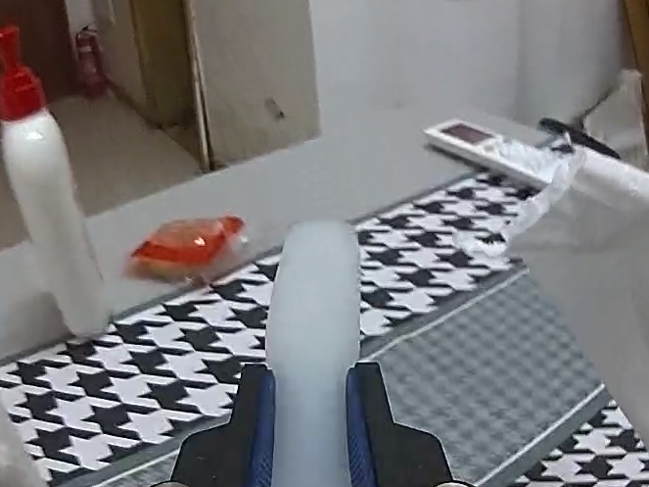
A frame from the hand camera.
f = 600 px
Query: If the gripper were directly over the red packet seen at [190, 241] but should be over the pale translucent soft tube seen at [313, 316], which way should it shift to correct the error, left or right?
Result: Right
Query: To switch this shot from landscape to portrait, suppose you rotate it a quarter turn to the left, counterclockwise. Would the red packet seen at [190, 241] then sit below or above the pale translucent soft tube seen at [313, 316]?
Result: Below
Query: If the two were slid sideways, each keeping its distance from the camera, until they overlapped in the picture, which of the red packet seen at [190, 241] or the pale translucent soft tube seen at [313, 316] would be partly hidden?
Result: The red packet
